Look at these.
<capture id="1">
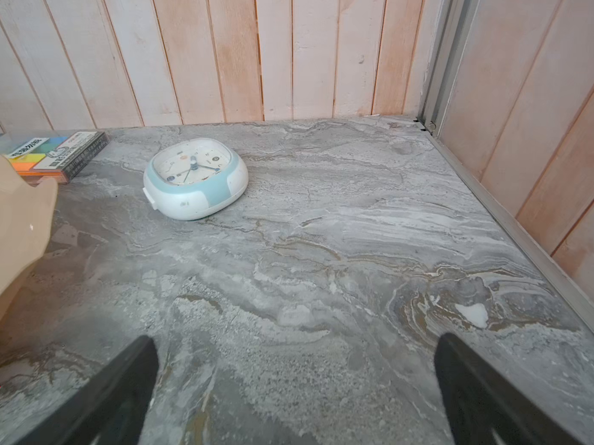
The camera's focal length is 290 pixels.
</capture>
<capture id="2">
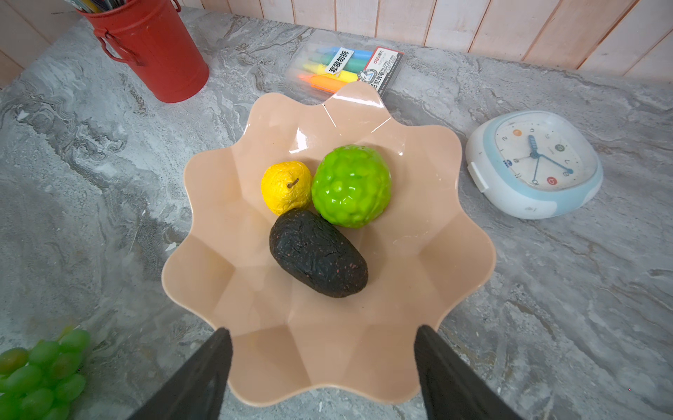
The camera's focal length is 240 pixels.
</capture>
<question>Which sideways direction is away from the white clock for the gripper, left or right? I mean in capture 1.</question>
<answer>right</answer>
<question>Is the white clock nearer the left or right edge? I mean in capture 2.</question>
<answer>right</answer>
